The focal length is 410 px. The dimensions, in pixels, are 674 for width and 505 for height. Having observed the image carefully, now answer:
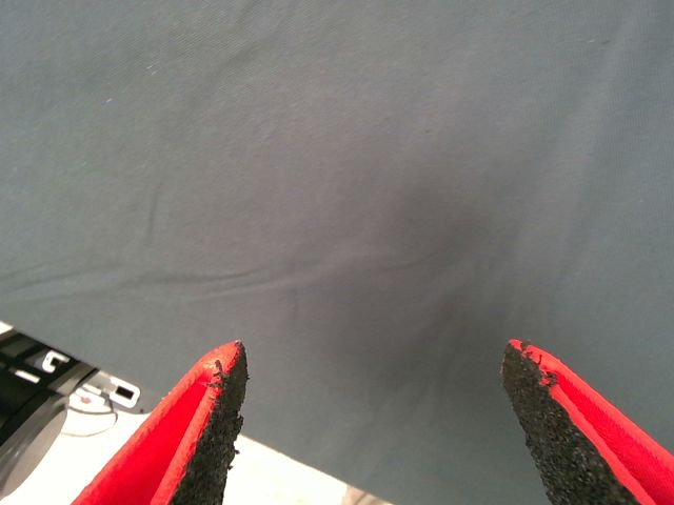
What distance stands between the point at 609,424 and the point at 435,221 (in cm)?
12.8

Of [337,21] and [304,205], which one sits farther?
[304,205]

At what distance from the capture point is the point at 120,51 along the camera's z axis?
16.6 centimetres

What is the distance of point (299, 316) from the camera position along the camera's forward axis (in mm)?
207

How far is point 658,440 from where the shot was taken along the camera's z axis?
227 millimetres

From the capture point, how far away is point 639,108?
168 mm

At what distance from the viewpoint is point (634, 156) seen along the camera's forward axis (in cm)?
17.5

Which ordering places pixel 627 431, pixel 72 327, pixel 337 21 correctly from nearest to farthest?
pixel 627 431 → pixel 337 21 → pixel 72 327

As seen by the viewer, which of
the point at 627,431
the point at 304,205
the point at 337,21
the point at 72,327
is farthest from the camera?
the point at 72,327

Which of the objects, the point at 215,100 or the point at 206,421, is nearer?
the point at 206,421

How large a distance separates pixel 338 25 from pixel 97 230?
145 millimetres

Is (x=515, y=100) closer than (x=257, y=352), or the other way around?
(x=515, y=100)

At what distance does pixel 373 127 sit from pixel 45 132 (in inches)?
5.72

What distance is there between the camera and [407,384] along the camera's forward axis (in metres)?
0.22

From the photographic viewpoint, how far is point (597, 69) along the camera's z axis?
16.4cm

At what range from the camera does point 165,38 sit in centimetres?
16.4

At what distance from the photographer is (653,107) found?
168 millimetres

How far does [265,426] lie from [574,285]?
0.18m

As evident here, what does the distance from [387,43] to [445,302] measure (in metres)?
0.12

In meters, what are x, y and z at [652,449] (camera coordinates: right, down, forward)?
(0.049, 0.030, 0.063)

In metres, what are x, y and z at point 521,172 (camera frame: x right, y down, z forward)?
(0.080, -0.039, 0.179)

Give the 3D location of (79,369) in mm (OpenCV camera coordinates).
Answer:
(-407, 171, 624)

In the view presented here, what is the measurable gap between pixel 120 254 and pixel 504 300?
191 millimetres
